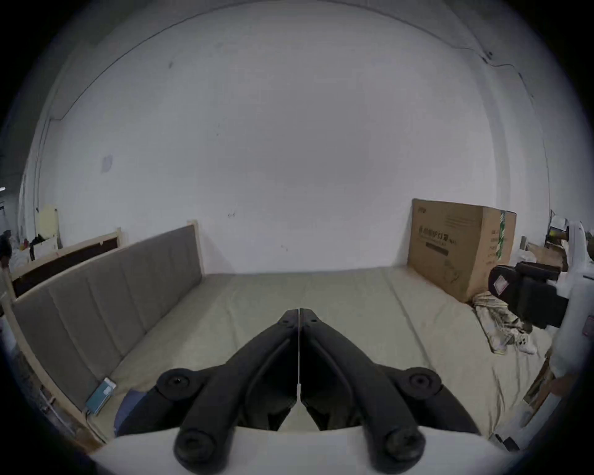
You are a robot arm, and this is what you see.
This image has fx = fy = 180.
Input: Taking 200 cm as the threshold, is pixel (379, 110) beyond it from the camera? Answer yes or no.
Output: no
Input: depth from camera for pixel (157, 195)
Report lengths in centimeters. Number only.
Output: 101.0
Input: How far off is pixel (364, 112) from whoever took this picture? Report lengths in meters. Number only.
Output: 0.925
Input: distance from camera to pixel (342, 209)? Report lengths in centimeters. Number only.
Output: 107.9
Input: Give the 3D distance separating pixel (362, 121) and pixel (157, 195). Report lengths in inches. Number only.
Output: 60.1
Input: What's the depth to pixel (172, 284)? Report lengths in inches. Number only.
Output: 28.9
